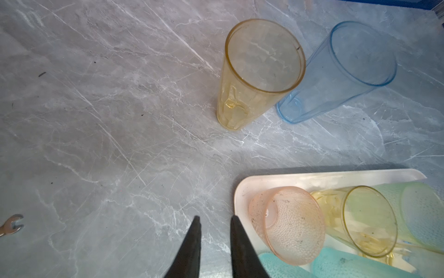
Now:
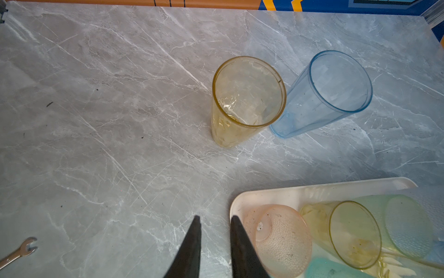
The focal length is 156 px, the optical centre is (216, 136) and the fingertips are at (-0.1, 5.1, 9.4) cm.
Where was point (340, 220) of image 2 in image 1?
[353, 206]
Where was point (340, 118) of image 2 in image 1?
[355, 98]
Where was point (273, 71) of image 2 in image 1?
[291, 37]
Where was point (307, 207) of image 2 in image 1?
[315, 195]
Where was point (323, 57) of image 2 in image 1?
[344, 28]
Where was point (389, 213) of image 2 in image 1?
[405, 201]
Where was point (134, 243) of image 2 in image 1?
[130, 225]
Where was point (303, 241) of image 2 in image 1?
[314, 226]
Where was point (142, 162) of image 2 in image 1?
[141, 141]
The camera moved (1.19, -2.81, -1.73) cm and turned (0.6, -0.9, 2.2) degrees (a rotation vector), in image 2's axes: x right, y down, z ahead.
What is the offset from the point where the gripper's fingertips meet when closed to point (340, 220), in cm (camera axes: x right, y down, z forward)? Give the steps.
In image 1: (353, 206)
Lens distortion: small
Without the rotation = (353, 206) rotated by (-0.6, 0.9, -2.2) degrees = (361, 204)
Shift in x = 361 - 340 = 21 px
Pixels from centre = 361 - 216 = 145 px
Depth = (focal length × move right - pixels from centre × move ahead) / shift = (156 × 1.19 - 145 × (-1.73)) / 21 = (185.64 - (-250.85)) / 21 = 436.49 / 21 = 20.8 cm
Right of the camera ≈ 16.5 cm
Down from the camera ≈ 10.6 cm
Offset = (right, down, depth) - fingertips = (16.5, 10.6, 20.8) - (-0.1, 5.1, 9.4) = (16.6, 5.5, 11.4) cm
Between the fingers? no
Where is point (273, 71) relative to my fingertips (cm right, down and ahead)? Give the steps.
In image 1: (291, 37)
Lens distortion: small
Without the rotation = (291, 37) rotated by (-0.6, 0.9, -2.2) degrees = (290, 36)
Shift in y = 36 - 71 = -35 px
Pixels from centre = 36 - 136 = -100 px
Depth = (focal length × move down - pixels from centre × move ahead) / shift = (156 × (-2.81) - (-100) × (-1.73)) / (-35) = (-438.36 - 173) / (-35) = -611.36 / (-35) = 17.5 cm
Right of the camera ≈ 6.4 cm
Down from the camera ≈ -6.7 cm
Offset = (right, down, depth) - fingertips = (6.4, -6.7, 17.5) - (-0.1, 5.1, 9.4) = (6.5, -11.8, 8.1) cm
Between the fingers? no
